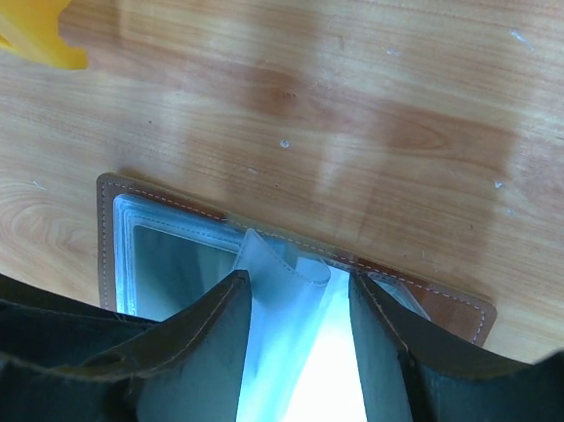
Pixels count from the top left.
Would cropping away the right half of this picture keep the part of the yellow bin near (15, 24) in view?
Yes.
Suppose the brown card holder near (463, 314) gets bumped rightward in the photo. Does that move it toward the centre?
No.
